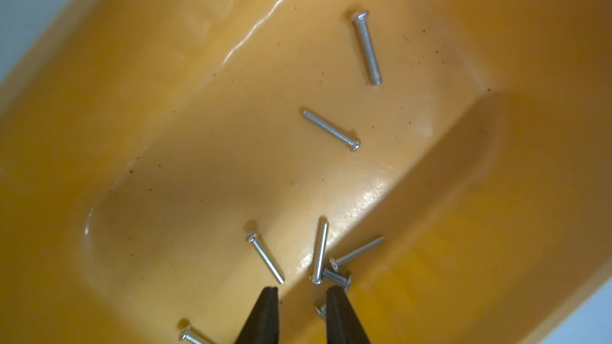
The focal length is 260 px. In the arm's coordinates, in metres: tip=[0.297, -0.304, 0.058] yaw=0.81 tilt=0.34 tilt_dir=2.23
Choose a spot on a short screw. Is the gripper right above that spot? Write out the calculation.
Short screw: pixel (360, 16)
Going straight down, the gripper lands at: (300, 238)
Offset right in the picture: about 0.030 m
Offset up in the picture: about 0.107 m
Picture right, in the arm's axes = (cos(yaw), sin(yaw)) = (cos(0.81), sin(0.81)) = (0.689, 0.724)
Picture up, in the arm's axes = (-sin(yaw), cos(yaw)) = (-0.724, 0.689)
Move = offset right * picture right + offset up * picture up = 0.030 * (0.689, 0.724) + 0.107 * (-0.724, 0.689) = (-0.057, 0.095) m
New position = tip + move = (0.297, -0.304) + (-0.057, 0.095) = (0.240, -0.209) m
Length of the move = sqrt((-0.057)^2 + 0.095^2) = 0.111 m
Lined up (within 0.02 m)? 0.111 >= 0.02, so no
